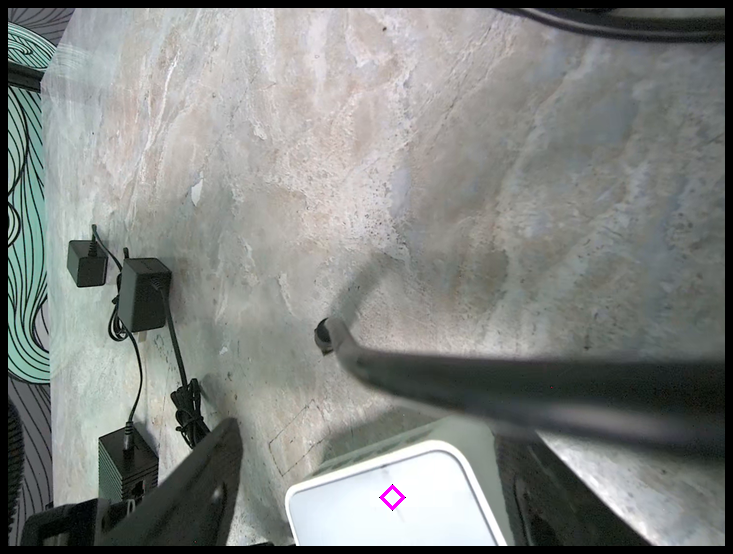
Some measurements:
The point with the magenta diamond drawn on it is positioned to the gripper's right.
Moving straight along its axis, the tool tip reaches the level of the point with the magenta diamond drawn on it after 0.9 cm.
